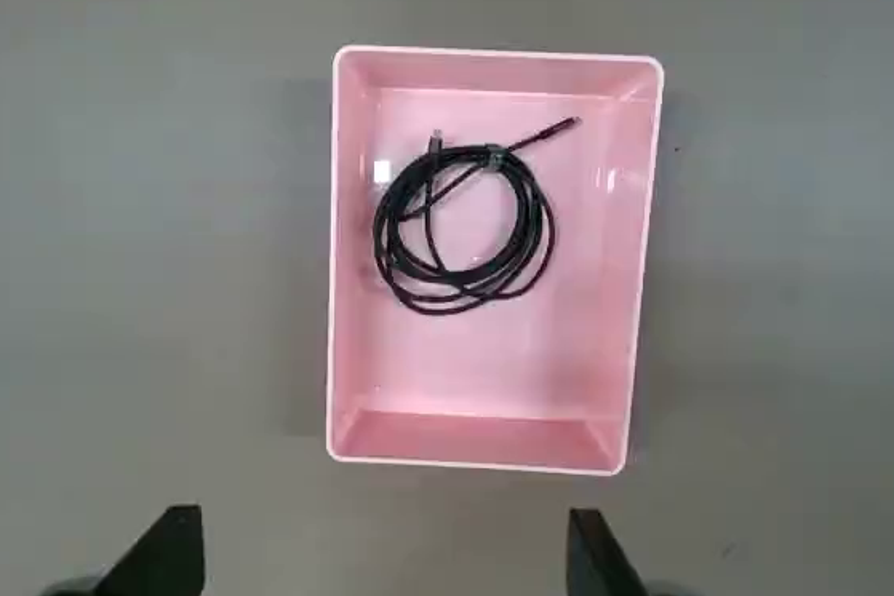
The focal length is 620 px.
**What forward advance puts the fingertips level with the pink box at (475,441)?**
38.1 cm forward.

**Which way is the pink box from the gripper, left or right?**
Right, I think.

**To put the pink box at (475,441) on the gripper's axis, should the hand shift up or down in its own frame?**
It's down in the gripper's frame.

